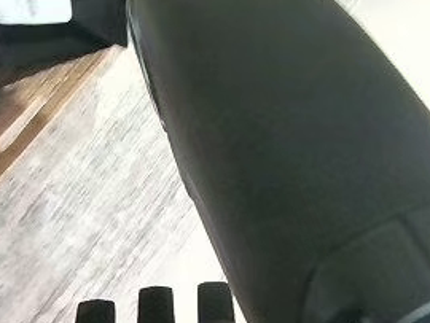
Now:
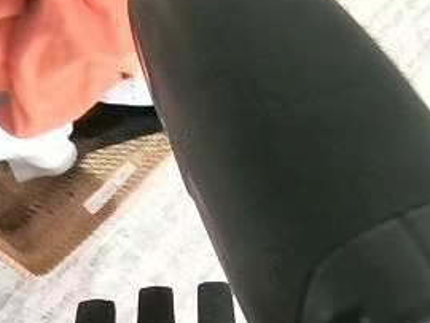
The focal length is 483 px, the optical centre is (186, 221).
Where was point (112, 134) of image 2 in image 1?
[19, 63]
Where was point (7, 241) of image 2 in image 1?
out of view
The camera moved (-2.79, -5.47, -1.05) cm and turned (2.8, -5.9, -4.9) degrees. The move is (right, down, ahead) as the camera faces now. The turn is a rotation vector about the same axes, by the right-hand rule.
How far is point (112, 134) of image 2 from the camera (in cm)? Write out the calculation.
Match in image 1: (19, 63)
Lens distortion: small
With the camera's turn undone = (19, 63) rotated by (-2.8, 5.9, 4.9) degrees = (87, 82)
Parallax in y = 82 − 134 = -52 px
Pixels from centre = 82 − 221 = -139 px
Depth = (focal length × move down − pixels from centre × move ahead) / parallax = (483 × (-5.47) − (-139) × (-1.05)) / (-52) = (-2642.01 − 145.95) / (-52) = -2787.96 / (-52) = 53.6 cm
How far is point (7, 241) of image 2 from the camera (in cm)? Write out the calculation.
Match in image 1: out of view, so can't triangulate
Estimated depth ≈ 53.8 cm
